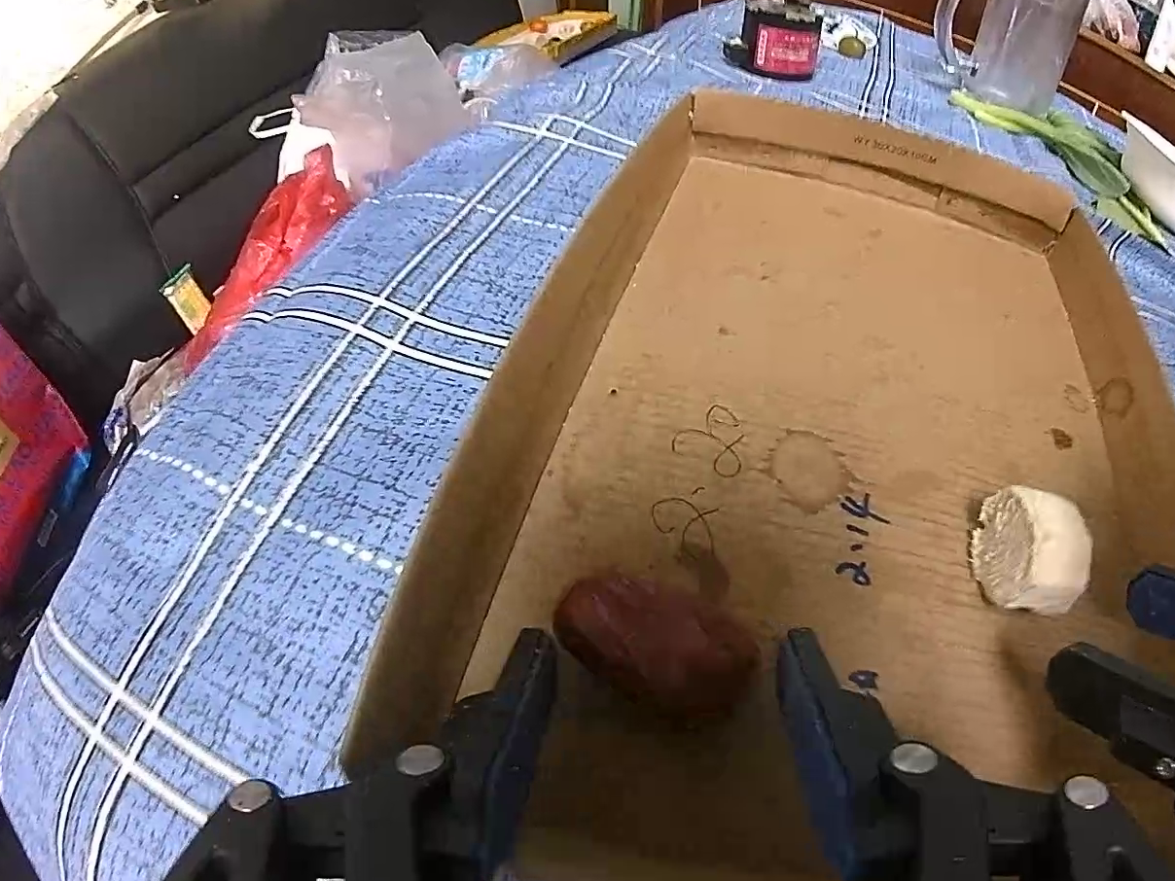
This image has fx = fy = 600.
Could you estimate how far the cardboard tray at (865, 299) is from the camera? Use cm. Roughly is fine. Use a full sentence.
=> The cardboard tray at (865, 299) lies at roughly 21cm from the camera.
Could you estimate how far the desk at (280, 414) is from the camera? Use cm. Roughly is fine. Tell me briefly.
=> The desk at (280, 414) lies at roughly 16cm from the camera.
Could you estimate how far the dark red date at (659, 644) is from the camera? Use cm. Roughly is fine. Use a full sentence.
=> The dark red date at (659, 644) lies at roughly 11cm from the camera.
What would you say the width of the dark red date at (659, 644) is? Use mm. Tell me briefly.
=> The dark red date at (659, 644) is approximately 26mm in width.
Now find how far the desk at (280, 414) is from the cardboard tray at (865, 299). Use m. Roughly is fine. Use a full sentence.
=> In the real scene, the cardboard tray at (865, 299) and the desk at (280, 414) are separated by 0.21m, point to point.
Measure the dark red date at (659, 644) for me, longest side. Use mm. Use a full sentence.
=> Measured end to end, the dark red date at (659, 644) is approximately 43mm.
